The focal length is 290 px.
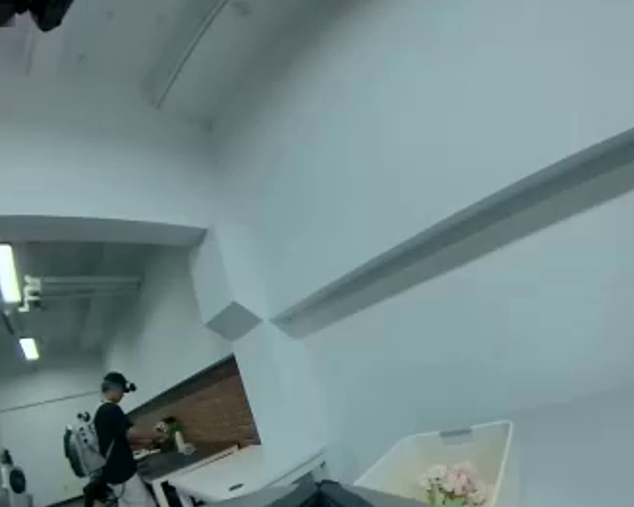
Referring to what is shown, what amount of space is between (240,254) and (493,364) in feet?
4.57

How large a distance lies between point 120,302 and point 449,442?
170.78 inches

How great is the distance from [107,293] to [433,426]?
3678 mm

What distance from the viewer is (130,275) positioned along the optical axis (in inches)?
120.93

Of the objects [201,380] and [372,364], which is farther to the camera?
[201,380]

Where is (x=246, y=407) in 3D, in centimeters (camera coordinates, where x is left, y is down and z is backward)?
(53.9, 111.7, -193.0)

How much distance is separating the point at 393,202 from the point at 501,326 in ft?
2.08

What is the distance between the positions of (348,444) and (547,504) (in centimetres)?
118.9

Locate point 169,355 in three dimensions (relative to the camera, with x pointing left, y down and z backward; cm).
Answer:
(145.5, 92.7, -255.3)

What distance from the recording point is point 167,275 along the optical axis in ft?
8.62

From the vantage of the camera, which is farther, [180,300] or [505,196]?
[180,300]

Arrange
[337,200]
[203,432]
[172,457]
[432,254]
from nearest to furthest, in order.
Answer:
1. [432,254]
2. [337,200]
3. [172,457]
4. [203,432]

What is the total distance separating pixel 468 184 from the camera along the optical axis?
0.98m

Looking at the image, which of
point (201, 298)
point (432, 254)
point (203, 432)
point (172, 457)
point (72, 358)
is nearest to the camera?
point (432, 254)

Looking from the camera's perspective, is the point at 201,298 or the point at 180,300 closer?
the point at 201,298

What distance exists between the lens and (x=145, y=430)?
10.711ft

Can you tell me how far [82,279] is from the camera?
268.4 cm

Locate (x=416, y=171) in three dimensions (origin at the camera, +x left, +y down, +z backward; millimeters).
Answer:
(-376, -326, -1119)

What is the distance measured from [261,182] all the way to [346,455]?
5.216 ft

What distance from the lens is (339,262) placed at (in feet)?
4.29

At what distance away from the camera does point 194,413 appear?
7.884 ft

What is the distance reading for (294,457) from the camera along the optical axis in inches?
44.32

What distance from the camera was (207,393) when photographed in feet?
7.38
